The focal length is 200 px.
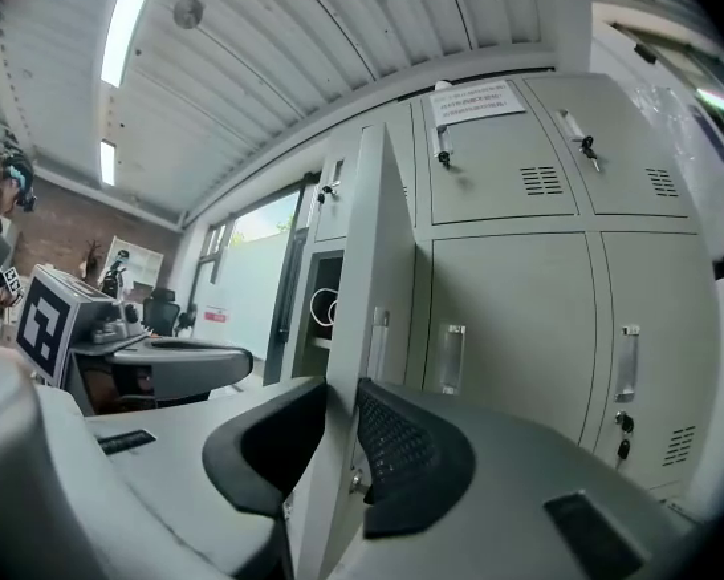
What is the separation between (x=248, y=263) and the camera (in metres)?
2.073

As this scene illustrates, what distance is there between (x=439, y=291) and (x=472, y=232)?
0.371 ft

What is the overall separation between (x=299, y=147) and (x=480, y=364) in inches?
77.24

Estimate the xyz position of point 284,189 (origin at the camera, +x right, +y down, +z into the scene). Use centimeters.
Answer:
(-86.1, -113.5, 198.6)

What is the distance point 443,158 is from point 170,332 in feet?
10.846

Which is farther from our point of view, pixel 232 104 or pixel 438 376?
pixel 232 104

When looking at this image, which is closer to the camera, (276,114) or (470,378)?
(470,378)

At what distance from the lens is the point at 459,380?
0.911 feet

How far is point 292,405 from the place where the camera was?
0.253ft

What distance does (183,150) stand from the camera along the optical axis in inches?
60.72

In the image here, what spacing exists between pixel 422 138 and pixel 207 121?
7.426 feet

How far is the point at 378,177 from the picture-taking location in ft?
0.396

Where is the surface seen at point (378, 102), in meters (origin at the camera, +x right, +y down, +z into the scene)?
(0.147, -1.298, 1.077)

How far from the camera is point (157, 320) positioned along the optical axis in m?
1.868

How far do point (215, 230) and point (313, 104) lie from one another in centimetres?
290.0

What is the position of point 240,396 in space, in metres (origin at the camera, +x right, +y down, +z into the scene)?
(-0.050, 0.046, 0.071)

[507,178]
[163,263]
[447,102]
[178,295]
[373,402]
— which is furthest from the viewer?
[163,263]

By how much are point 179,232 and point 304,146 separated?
370.9 centimetres

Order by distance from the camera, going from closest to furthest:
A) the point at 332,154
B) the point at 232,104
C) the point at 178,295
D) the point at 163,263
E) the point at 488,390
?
the point at 488,390 < the point at 332,154 < the point at 232,104 < the point at 178,295 < the point at 163,263

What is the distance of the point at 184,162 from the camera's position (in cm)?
173.6

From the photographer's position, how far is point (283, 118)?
1.369m

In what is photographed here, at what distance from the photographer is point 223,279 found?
2347 mm

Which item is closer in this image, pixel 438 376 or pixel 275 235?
pixel 438 376
